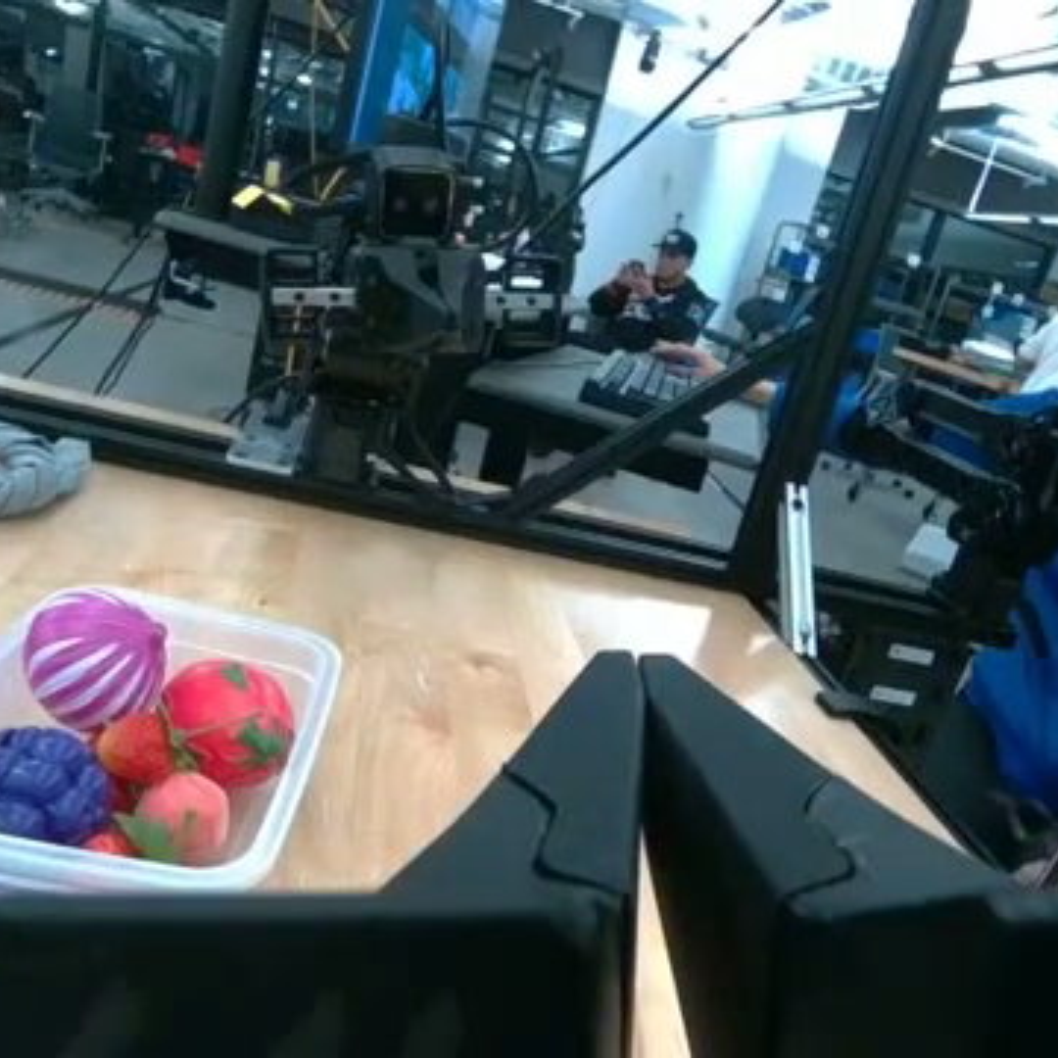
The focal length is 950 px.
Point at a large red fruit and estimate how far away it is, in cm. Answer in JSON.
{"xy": [227, 709], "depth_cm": 36.1}
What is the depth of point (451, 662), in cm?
55.3
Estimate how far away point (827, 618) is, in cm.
85.6
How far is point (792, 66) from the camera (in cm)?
388.3
